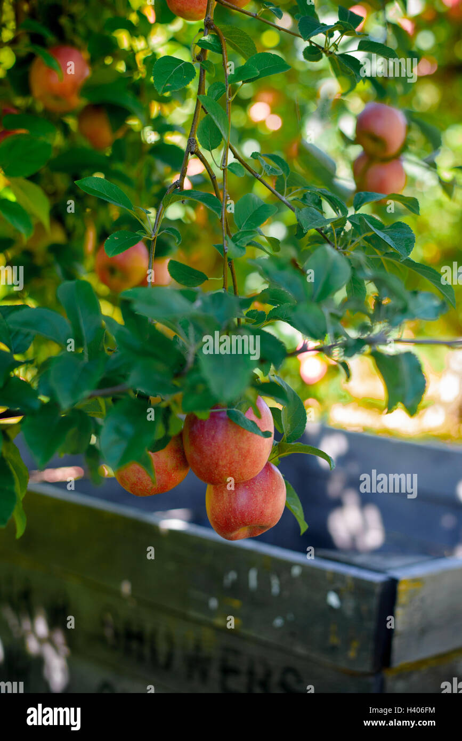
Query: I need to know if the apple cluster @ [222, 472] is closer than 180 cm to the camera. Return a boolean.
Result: True
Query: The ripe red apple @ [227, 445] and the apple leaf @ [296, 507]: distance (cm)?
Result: 17.5
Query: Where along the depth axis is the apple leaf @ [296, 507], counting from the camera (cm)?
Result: 100.3
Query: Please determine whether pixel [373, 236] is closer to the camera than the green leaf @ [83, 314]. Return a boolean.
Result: False
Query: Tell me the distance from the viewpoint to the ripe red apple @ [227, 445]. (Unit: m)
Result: 0.855
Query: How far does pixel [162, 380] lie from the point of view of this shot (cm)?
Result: 74.8
